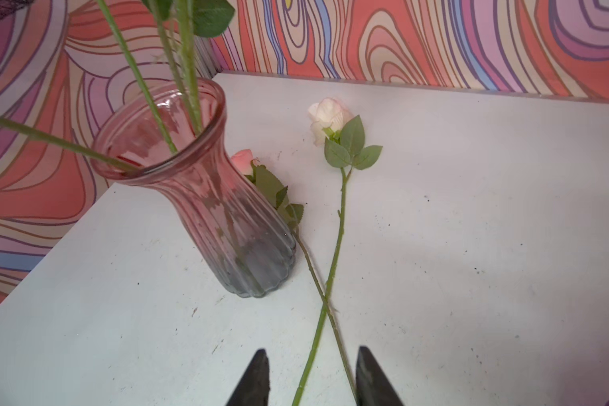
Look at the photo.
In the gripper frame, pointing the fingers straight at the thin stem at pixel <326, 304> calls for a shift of 2.5 centimetres to the right and 13.8 centimetres down.
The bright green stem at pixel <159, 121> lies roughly 20.3 centimetres from the fingertips.
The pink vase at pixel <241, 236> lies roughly 16.9 centimetres from the fingertips.
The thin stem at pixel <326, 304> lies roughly 21.6 centimetres from the fingertips.
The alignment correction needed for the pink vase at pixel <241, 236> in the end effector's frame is 5.8 centimetres to the left and 4.5 centimetres down.
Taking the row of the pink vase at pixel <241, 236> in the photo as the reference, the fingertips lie below it.
